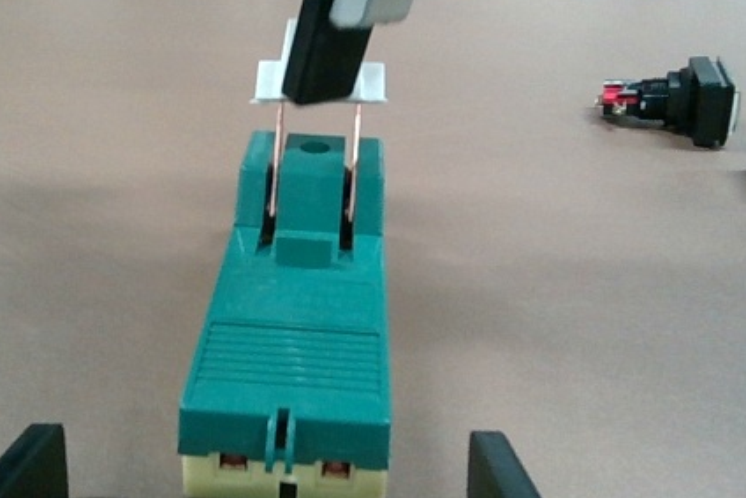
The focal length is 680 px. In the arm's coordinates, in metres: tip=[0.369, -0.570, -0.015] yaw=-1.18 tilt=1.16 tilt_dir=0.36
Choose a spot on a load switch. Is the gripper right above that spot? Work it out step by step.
Load switch: pixel (285, 344)
Going straight down, the gripper lands at: (267, 467)
Error right in the picture ≈ 0.004 m
Error up in the picture ≈ 0.004 m
Picture right, in the arm's axes = (cos(yaw), sin(yaw)) = (cos(-1.18), sin(-1.18)) = (0.381, -0.925)
Picture up, in the arm's axes = (-sin(yaw), cos(yaw)) = (0.925, 0.381)
Move = error right × picture right + error up × picture up = 0.004 × (0.381, -0.925) + 0.004 × (0.925, 0.381) = (0.005, -0.002) m
Goal = tip + move = (0.369, -0.570) + (0.005, -0.002) = (0.374, -0.572) m
Length of the move = √(0.005² + (-0.002)²) = 0.005 m
Lined up (within 0.02 m)? 0.005 < 0.02, so yes
